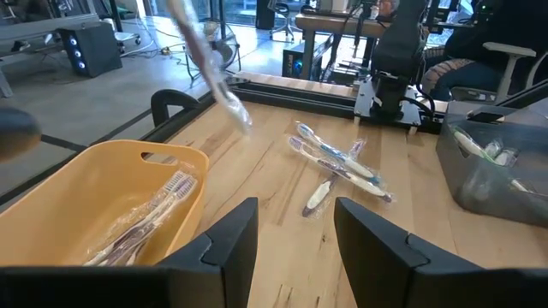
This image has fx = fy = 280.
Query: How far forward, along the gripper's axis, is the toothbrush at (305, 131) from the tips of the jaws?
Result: 39.1 cm
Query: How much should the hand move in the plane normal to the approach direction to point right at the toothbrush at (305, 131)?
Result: right by 4.2 cm, down by 7.3 cm
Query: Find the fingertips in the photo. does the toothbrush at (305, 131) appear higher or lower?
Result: higher
